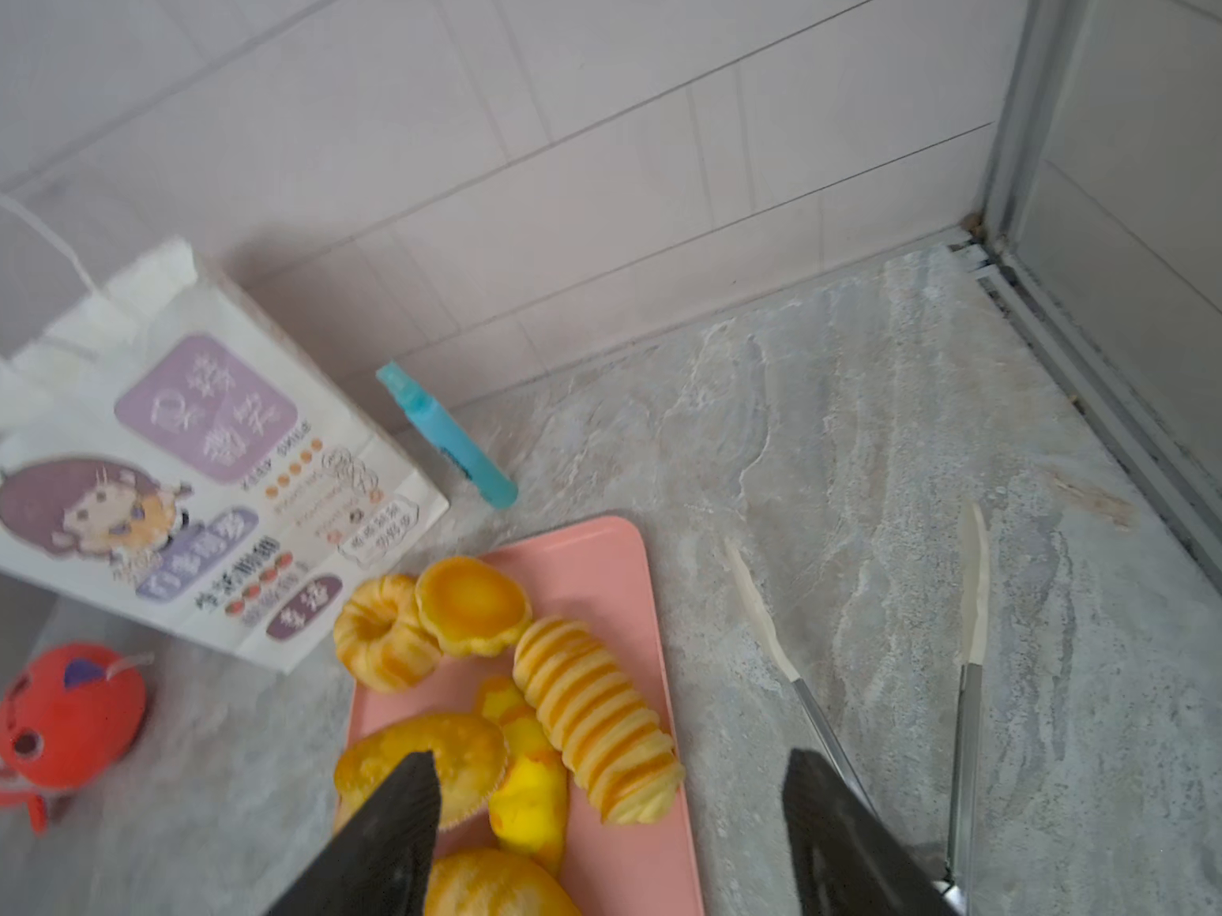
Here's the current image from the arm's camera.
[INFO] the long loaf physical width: 6.2 cm
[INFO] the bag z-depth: 35.7 cm
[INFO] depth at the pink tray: 45.0 cm
